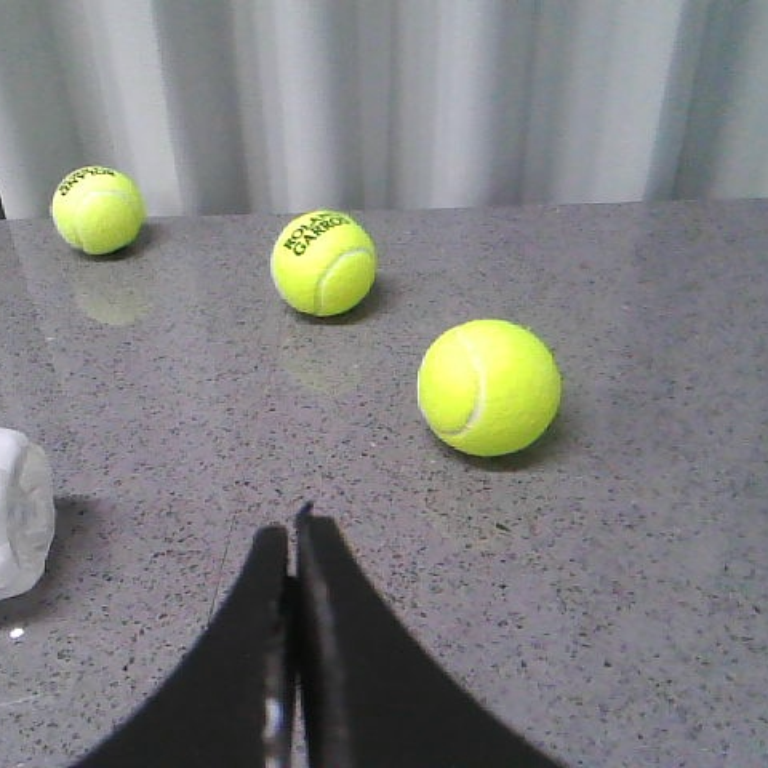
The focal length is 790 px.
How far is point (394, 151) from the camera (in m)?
0.653
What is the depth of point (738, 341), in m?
0.456
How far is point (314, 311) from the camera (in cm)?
50.2
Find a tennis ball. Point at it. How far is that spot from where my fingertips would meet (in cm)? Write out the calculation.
Where the fingertips would meet: pixel (303, 581), depth ≈ 11.7 cm
Tennis ball: pixel (488, 383), depth ≈ 35.8 cm
Ahead = object depth - fingertip depth = 35.8 - 11.7 = 24.1 cm
Right of the fingertips ≈ 9.0 cm
Down from the fingertips ≈ -2.4 cm
Distance = √(ahead² + right² + down²) = √(24.1² + 9.0² + (-2.4)²) = 25.8 cm
